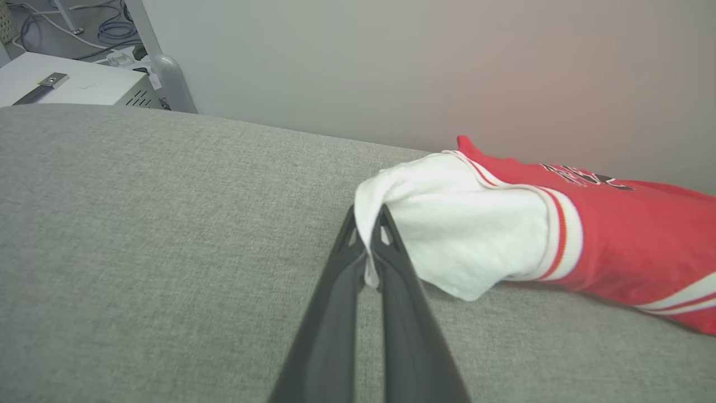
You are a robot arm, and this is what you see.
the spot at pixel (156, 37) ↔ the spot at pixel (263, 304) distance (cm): 45.4
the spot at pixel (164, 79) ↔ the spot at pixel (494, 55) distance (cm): 49.5
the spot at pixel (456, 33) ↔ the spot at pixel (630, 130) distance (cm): 28.5
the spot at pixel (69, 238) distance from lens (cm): 12.9
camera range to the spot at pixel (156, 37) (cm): 38.4
